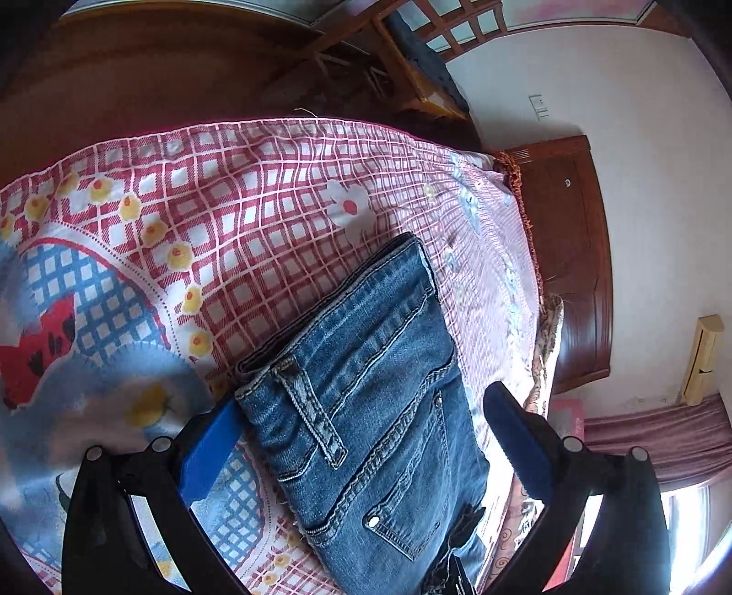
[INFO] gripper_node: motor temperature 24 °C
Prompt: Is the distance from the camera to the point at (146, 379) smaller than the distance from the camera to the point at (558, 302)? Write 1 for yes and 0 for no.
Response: 1

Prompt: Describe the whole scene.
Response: The view is a tilted, wide-angle shot of a bedroom, with folded denim on a bed covered in checked and printed fabric. Two black gripper fingers with blue pads reach in from the bottom edge. Behind the bed are a dark wooden headboard, a pale wall, a wooden chair and a curtain by a bright window.

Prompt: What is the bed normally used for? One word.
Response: Sleeping

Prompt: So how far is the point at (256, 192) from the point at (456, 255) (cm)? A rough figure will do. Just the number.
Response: 28

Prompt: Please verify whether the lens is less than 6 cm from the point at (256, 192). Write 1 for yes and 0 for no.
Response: 0

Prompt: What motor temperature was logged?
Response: 24 °C

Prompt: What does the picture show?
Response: A gripper is positioned over a pair of folded blue jeans lying on a bed with a colourful patterned cover.

